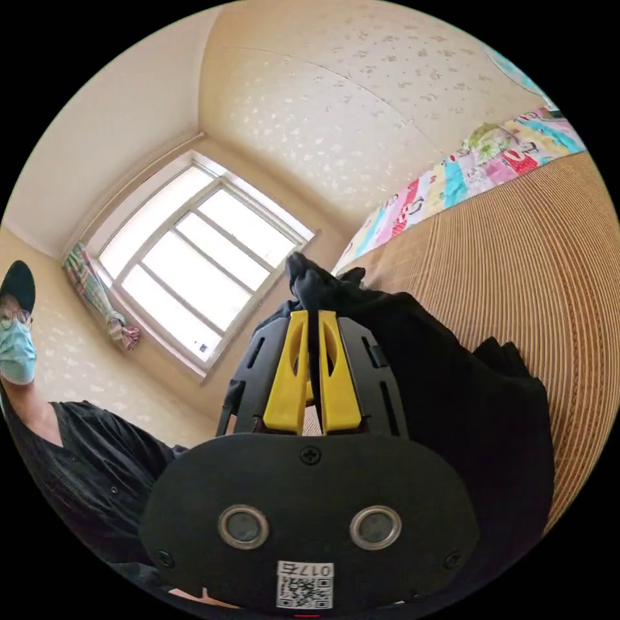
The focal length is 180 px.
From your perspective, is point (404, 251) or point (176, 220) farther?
point (176, 220)

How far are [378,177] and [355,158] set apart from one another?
0.828 ft

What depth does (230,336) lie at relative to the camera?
1.549m

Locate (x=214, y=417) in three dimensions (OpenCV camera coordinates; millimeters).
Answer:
(-893, 947, 1373)

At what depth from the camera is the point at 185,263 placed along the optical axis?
1520 mm

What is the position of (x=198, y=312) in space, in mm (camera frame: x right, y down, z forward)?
(-1066, -29, 1524)

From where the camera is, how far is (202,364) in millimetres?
1455

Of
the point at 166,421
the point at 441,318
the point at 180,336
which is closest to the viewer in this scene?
the point at 441,318

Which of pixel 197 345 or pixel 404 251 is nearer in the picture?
pixel 404 251

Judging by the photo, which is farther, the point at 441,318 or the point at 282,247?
the point at 282,247

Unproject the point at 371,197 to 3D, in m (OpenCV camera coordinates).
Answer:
(0.546, -1.058, 1.361)

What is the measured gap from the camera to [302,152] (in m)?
1.300

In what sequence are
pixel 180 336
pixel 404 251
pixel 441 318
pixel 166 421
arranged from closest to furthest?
1. pixel 441 318
2. pixel 404 251
3. pixel 166 421
4. pixel 180 336

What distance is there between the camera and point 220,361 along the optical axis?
1.481m

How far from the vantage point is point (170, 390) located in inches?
49.24

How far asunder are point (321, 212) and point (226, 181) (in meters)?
1.244

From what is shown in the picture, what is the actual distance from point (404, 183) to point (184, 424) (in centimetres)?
258.0

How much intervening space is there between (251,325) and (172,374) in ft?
2.901

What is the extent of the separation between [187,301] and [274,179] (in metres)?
1.637

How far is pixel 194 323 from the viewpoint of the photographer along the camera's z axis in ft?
4.935

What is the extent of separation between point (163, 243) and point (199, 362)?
1.303m

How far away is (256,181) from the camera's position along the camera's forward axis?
1.634m

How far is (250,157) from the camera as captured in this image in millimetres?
1563
